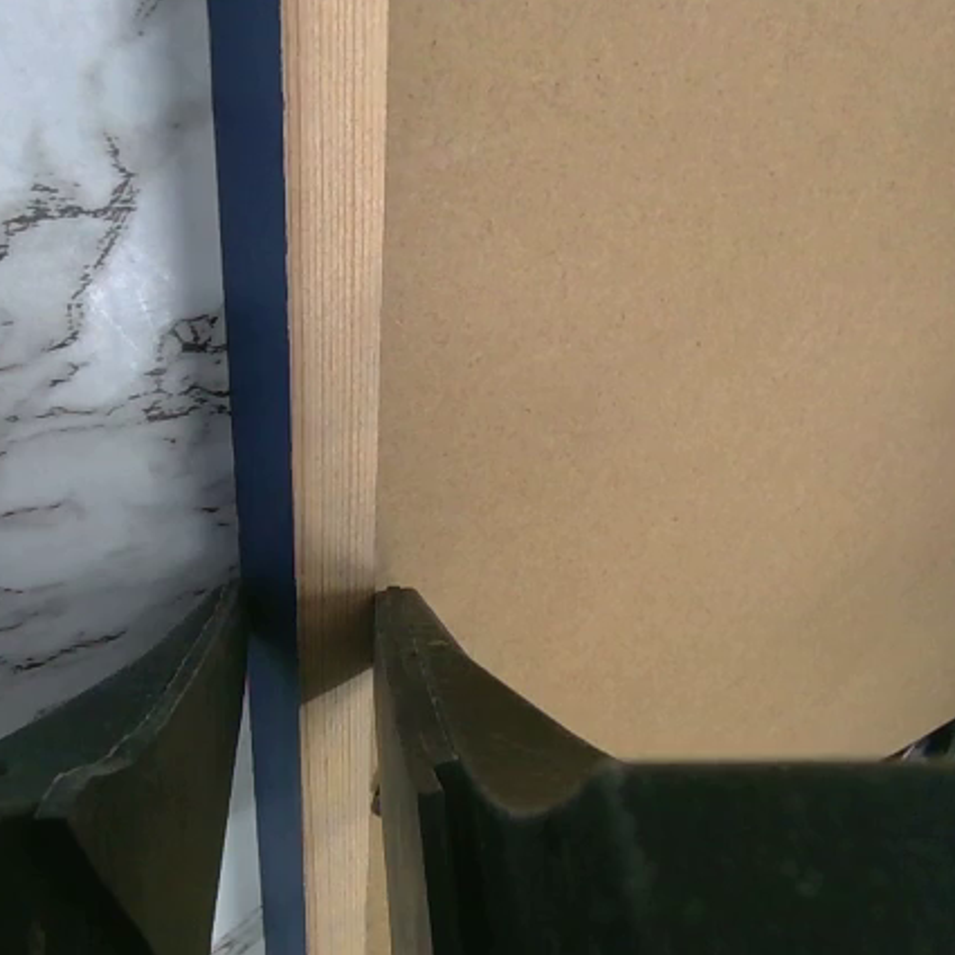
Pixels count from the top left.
### Side offset from my fingertips to the brown board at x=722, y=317, in millimetres? Reply in plain English.
From here, 85 mm to the right.

### Would the brown board remain out ahead of the end effector after it moves 90 mm forward? (Y/N)
N

